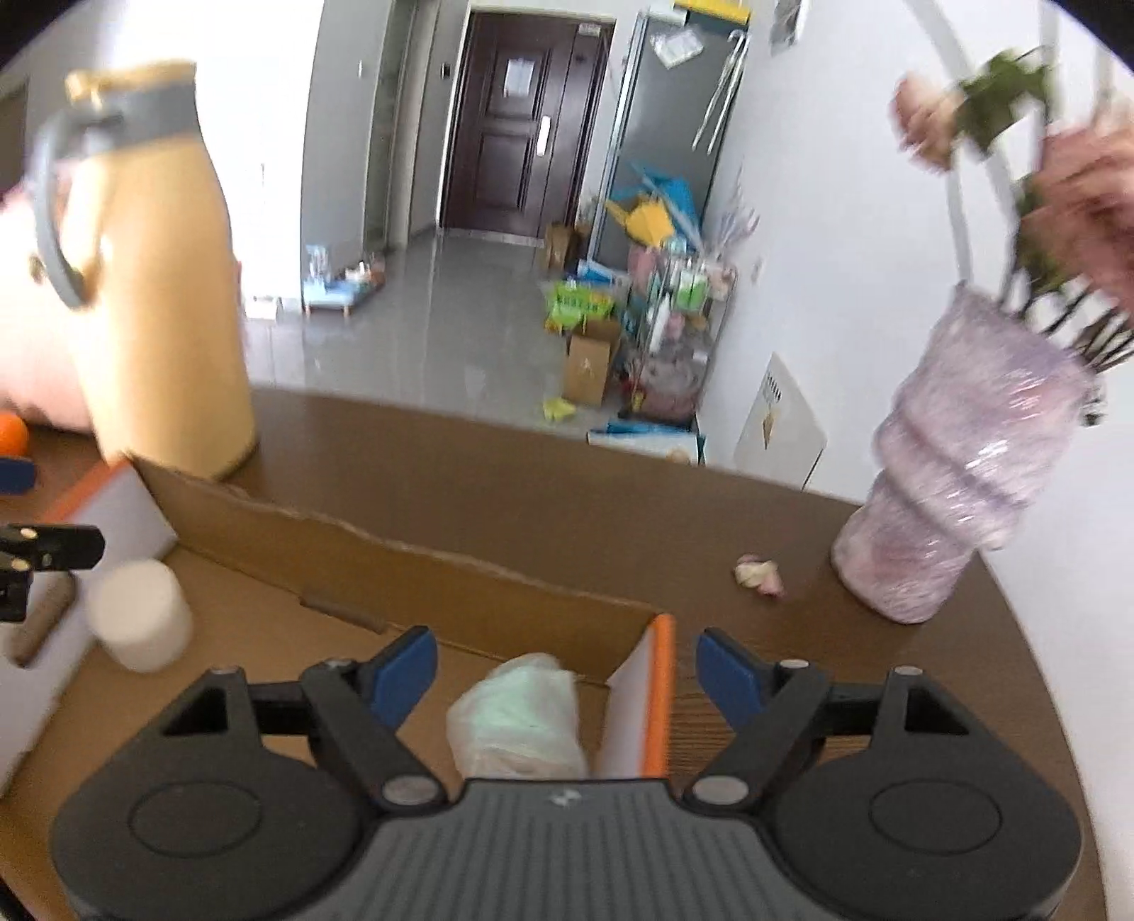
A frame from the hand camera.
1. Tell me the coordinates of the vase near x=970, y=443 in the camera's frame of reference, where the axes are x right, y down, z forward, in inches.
(9.9, -1.6, 10.1)
